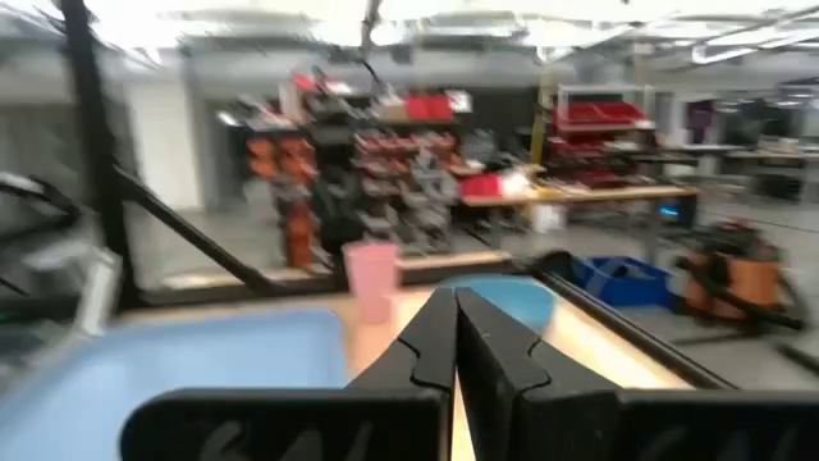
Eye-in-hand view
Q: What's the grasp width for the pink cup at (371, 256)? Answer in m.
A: Around 0.070 meters, I'd say.
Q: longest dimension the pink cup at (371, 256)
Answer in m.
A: Around 0.120 meters, longest side.
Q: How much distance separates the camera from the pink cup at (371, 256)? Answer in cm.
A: Maybe 63.9 centimeters.
